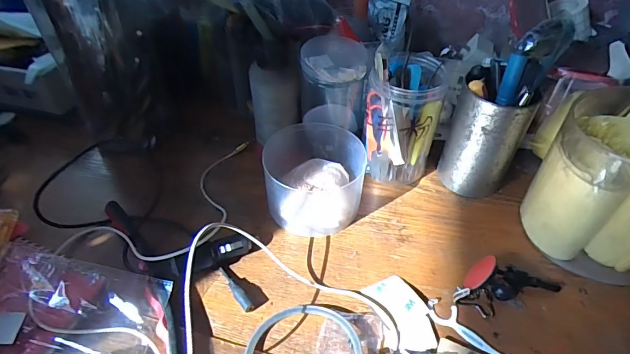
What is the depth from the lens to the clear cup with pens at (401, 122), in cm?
40.6
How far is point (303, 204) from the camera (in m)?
0.376
